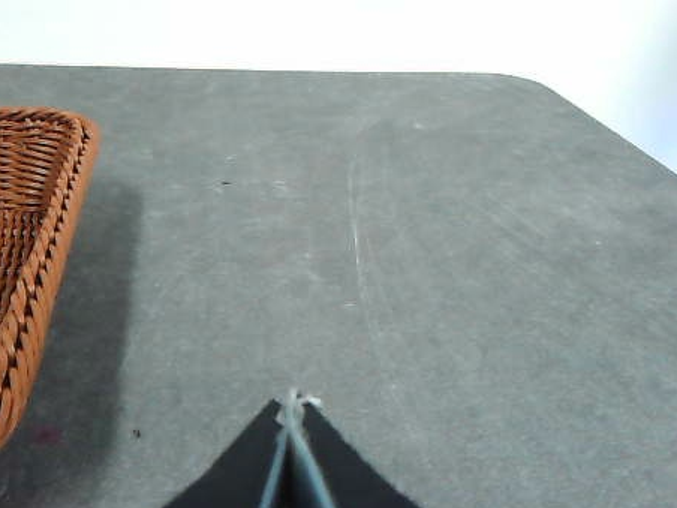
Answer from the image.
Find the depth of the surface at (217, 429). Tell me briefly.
About 28.6 cm.

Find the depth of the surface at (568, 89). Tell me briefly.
About 80.9 cm.

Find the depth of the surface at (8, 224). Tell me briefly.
About 38.9 cm.

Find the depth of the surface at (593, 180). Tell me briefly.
About 56.3 cm.

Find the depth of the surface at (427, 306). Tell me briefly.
About 38.5 cm.

